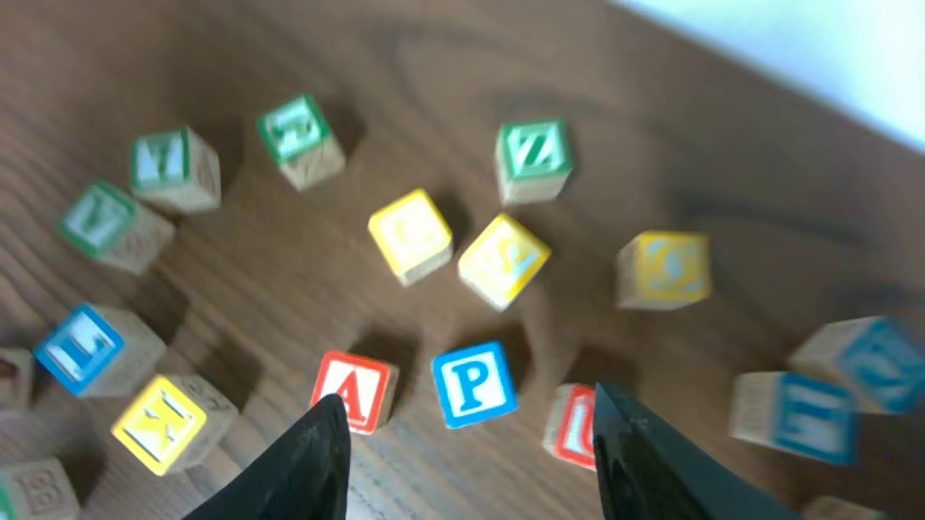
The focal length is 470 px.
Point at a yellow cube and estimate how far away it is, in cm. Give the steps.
Position in the image: (409, 230)
Opposite edges: (384, 253), (443, 219)
Size in the image = sqrt((443 - 384)^2 + (253 - 219)^2) = 68 px
Physical size ≈ 3.1 cm
Depth = focal length * physical size / size in the image = 470 * 3.1 / 68 = 21.4 cm
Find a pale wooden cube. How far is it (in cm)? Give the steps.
Position in the image: (120, 233)
Opposite edges: (96, 259), (134, 201)
Size in the image = sqrt((134 - 96)^2 + (259 - 201)^2) = 69 px
Physical size ≈ 3.2 cm
Depth = focal length * physical size / size in the image = 470 * 3.2 / 69 = 21.8 cm
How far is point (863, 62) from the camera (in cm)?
26.7
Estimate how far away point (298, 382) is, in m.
0.230
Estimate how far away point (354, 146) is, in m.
0.262
